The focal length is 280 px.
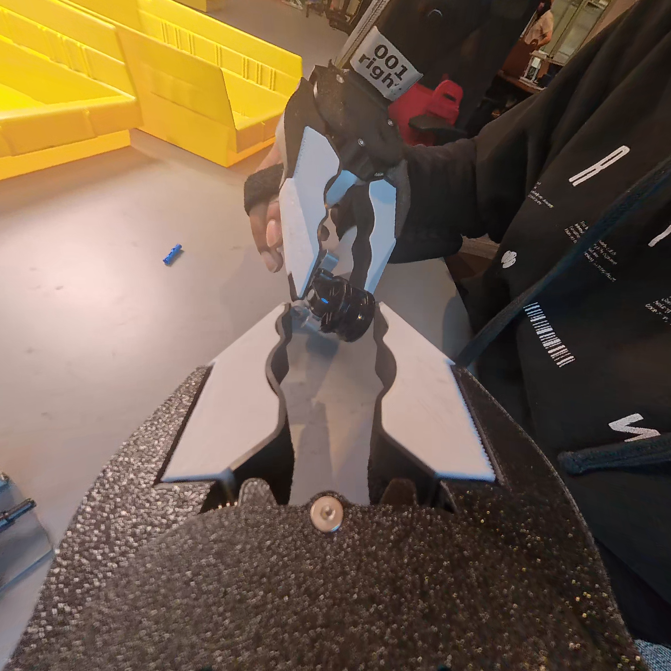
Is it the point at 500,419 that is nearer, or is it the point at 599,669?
the point at 599,669

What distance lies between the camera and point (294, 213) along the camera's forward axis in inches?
5.83

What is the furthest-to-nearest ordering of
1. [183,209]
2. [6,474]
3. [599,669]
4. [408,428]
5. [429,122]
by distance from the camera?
[429,122], [183,209], [6,474], [408,428], [599,669]

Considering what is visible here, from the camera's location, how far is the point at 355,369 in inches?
8.96

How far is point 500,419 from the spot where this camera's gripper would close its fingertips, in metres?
0.096

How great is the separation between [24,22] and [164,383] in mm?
423

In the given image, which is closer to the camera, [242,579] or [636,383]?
[242,579]

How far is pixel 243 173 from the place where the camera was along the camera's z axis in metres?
0.373

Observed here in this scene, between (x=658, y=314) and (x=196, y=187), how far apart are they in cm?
40.8

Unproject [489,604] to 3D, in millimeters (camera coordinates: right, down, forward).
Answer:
(23, 40, 42)

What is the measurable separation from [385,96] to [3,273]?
29.5cm

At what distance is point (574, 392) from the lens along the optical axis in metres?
0.172

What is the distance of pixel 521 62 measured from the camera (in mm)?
2707

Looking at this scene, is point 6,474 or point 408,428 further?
point 6,474

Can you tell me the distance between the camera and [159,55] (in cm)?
29.0

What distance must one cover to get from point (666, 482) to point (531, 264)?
15.3 centimetres

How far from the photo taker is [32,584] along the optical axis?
117 mm

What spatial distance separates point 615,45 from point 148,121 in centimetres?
47.2

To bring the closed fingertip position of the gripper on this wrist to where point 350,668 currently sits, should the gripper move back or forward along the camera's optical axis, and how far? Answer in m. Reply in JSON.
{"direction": "back", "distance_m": 0.116}

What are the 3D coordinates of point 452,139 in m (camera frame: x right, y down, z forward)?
(0.372, -0.624, 0.898)

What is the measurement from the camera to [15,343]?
6.79 inches

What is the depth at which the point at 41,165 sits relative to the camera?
0.268 m

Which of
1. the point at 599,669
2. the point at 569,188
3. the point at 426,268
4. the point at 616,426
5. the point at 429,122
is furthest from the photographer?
the point at 429,122

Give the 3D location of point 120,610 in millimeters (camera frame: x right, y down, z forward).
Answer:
(-31, 40, 41)

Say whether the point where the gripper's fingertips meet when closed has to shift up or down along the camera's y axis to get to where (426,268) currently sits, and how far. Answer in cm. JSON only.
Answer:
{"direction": "up", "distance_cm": 6.8}

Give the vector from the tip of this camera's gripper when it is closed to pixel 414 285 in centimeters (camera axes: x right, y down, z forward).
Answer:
(9.0, -4.2, 16.7)

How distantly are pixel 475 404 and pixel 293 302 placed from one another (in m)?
0.097
